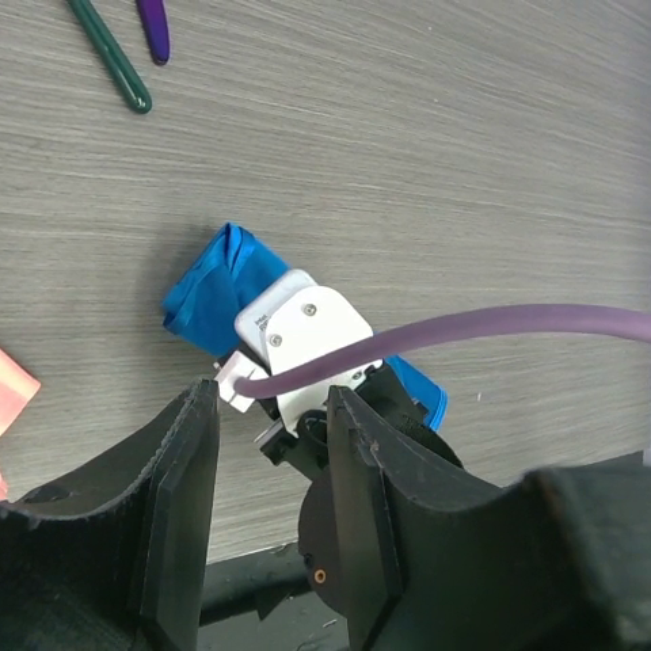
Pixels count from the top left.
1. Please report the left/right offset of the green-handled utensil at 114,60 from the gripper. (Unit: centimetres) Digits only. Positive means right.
-9.8
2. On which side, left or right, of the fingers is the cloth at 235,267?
left
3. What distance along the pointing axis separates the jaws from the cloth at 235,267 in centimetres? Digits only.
15.5
